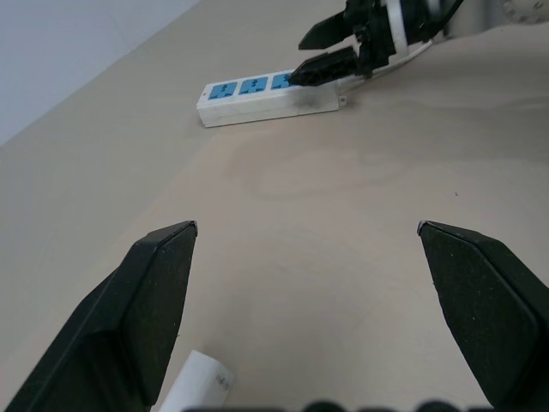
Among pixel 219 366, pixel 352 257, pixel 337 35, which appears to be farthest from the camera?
pixel 337 35

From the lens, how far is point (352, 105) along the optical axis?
1.264 feet

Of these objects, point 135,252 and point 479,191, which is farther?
point 479,191

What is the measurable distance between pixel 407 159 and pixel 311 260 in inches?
5.34

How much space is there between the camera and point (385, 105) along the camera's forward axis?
37.1cm

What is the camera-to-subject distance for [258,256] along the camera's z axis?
0.282 m

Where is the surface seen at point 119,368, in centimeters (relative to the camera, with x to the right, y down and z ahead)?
(-2.9, 3.0, 6.3)

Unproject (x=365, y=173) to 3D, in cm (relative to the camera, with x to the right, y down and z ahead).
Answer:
(8.5, -3.2, 31.4)

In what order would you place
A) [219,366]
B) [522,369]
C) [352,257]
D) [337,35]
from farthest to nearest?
[337,35], [352,257], [219,366], [522,369]

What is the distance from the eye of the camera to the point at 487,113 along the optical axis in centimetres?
32.2

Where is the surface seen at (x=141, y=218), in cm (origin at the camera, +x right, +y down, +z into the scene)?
(-13.7, 1.1, 34.9)

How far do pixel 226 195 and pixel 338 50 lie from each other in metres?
0.183

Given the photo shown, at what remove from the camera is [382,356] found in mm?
208

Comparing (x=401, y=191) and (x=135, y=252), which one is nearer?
(x=135, y=252)

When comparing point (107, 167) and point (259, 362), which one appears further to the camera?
point (107, 167)

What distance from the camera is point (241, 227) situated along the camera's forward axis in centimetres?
30.9

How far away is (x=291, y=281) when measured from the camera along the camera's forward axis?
259 millimetres

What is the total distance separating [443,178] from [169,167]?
0.289 m

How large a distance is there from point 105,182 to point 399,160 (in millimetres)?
333

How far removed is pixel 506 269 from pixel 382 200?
22.7cm

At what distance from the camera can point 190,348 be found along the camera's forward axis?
0.784ft

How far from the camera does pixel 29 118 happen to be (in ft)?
1.909
